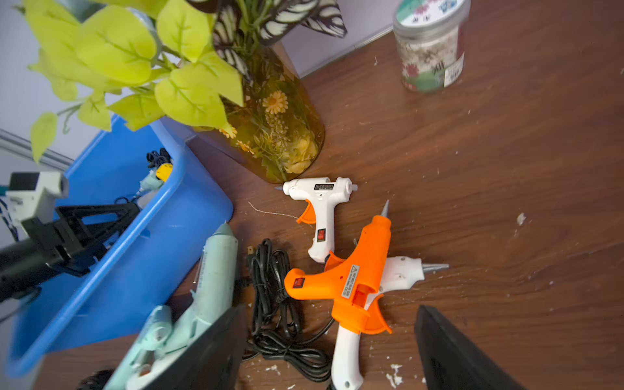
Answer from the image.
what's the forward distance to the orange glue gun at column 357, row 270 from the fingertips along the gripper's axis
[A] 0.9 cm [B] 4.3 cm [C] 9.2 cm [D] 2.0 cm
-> [C]
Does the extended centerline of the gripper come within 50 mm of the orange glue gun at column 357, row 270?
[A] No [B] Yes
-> [A]
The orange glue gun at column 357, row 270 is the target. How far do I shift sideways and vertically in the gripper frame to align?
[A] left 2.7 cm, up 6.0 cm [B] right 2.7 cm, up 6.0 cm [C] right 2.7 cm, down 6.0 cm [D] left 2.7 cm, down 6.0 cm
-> [C]
